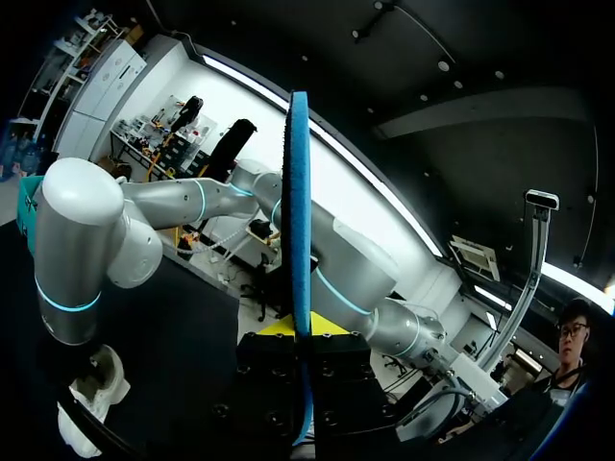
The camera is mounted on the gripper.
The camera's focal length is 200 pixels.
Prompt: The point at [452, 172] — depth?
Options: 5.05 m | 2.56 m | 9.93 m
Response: 2.56 m

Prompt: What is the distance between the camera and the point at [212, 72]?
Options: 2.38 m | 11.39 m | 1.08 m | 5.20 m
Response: 2.38 m

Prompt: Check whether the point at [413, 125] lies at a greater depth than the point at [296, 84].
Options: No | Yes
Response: No

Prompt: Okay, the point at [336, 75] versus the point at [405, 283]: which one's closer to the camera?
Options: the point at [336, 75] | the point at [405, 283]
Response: the point at [336, 75]

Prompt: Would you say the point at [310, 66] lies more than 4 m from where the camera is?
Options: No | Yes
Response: No

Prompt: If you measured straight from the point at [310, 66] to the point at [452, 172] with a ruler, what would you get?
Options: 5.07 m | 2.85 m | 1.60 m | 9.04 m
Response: 2.85 m

